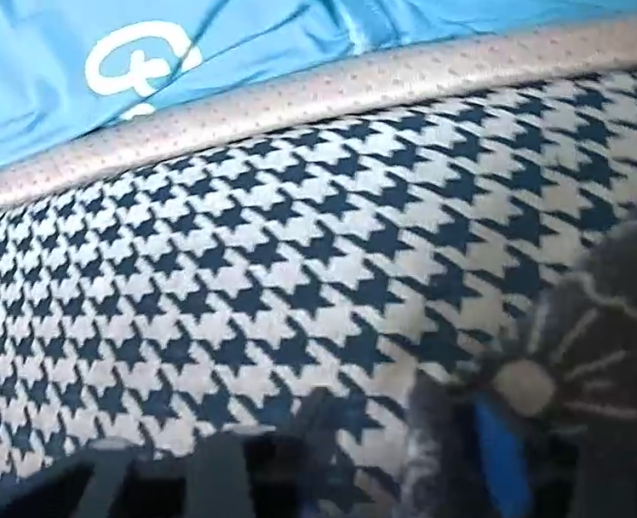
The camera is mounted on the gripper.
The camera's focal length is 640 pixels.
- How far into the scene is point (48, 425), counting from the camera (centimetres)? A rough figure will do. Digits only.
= 24
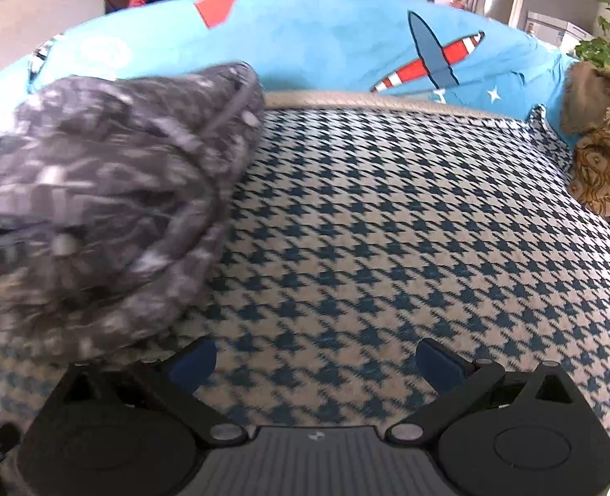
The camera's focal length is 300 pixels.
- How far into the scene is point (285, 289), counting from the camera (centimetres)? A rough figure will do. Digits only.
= 20
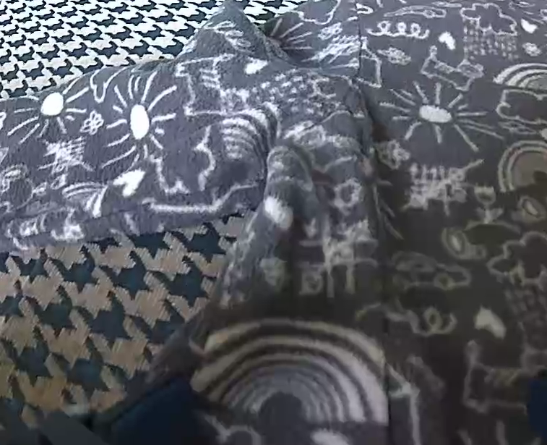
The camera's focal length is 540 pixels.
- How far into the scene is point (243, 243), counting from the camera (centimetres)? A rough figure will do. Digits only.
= 17
